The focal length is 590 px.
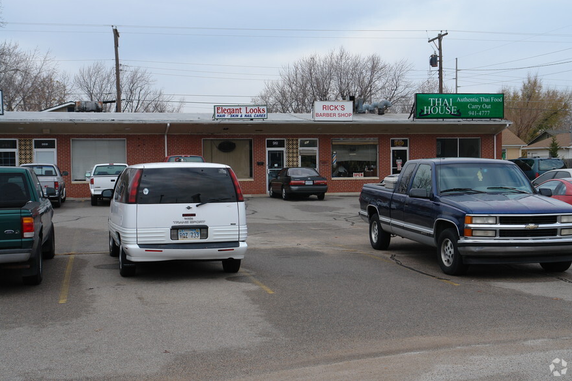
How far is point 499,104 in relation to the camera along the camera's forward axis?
3184 cm

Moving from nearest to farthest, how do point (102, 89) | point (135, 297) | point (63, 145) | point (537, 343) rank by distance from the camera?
point (537, 343)
point (135, 297)
point (63, 145)
point (102, 89)

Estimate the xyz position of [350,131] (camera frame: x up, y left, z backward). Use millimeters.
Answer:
(3169, -3503, -32092)

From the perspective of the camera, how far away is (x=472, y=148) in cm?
3369

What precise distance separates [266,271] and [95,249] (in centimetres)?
455

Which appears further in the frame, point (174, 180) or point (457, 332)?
point (174, 180)

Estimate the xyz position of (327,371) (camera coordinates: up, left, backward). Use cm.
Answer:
(-155, -35, -509)

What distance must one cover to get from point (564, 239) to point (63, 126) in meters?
24.7

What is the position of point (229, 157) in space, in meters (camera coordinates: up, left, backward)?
(1.71, 2.96, -31.22)

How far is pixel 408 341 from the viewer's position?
595cm

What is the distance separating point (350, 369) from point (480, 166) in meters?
6.32

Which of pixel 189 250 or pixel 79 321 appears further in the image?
pixel 189 250

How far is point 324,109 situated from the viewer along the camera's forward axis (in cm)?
3001

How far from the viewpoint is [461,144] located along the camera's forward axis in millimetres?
33561

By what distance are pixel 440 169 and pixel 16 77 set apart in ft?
147

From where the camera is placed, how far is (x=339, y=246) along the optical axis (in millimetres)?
13337

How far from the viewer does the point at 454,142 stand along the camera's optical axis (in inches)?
1319

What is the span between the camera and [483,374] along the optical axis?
16.2 feet

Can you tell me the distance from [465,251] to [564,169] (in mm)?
13667

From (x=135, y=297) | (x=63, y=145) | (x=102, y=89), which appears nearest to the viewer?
(x=135, y=297)

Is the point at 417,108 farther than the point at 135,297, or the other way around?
the point at 417,108

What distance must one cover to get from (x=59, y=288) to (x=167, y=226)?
70.2 inches

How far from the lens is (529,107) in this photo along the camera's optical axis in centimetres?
6718
